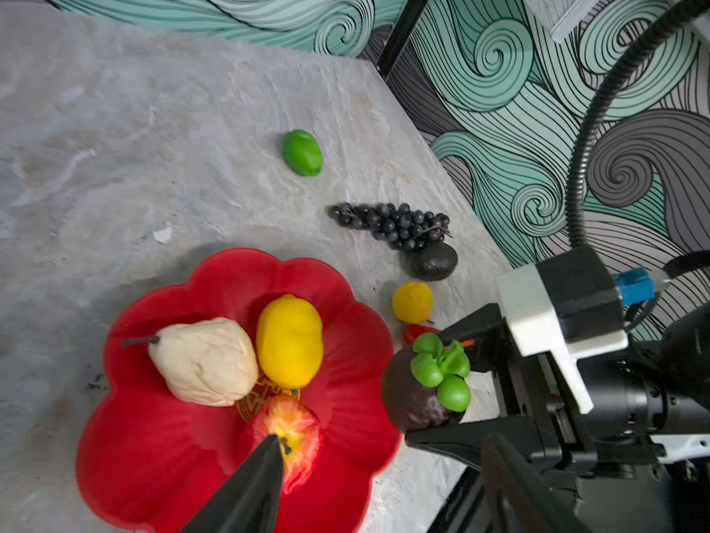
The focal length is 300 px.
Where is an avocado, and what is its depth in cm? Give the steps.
Location: (431, 261)
Edges: (410, 272), (457, 253)
Size in the image = √((457 - 410)² + (272 - 253)²) = 51 px
Physical size ≈ 7.7 cm
Depth = focal length × physical size / size in the image = 300 × 7.7 / 51 = 45.3 cm
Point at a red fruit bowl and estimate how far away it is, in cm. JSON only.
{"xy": [147, 461], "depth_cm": 21.6}
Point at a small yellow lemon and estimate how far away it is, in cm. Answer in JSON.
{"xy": [412, 302], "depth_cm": 39.3}
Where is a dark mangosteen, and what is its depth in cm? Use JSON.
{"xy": [412, 396], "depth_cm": 18.9}
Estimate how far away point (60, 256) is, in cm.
26.2
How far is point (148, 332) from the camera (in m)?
0.237
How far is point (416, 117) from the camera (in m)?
0.769
